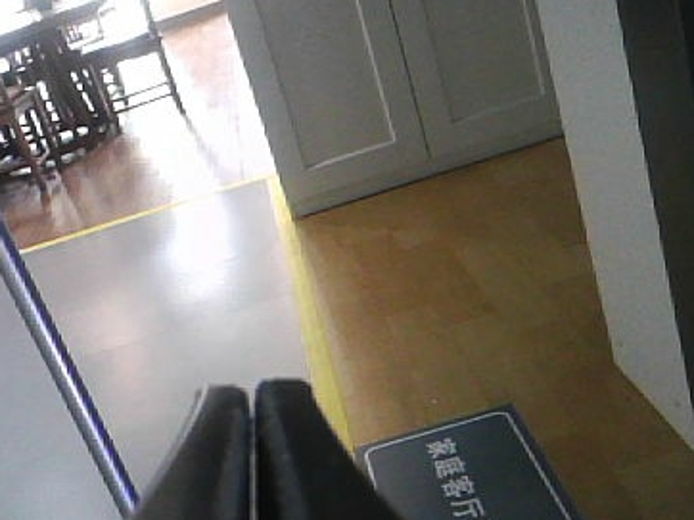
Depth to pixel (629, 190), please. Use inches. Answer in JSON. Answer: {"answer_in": 56}
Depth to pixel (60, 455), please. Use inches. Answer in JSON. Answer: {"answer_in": 80}
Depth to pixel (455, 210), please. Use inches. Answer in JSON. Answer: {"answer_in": 104}
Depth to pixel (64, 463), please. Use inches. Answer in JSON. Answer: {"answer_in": 79}
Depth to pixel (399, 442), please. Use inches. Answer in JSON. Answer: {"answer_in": 70}
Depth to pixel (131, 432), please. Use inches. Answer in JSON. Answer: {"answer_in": 81}
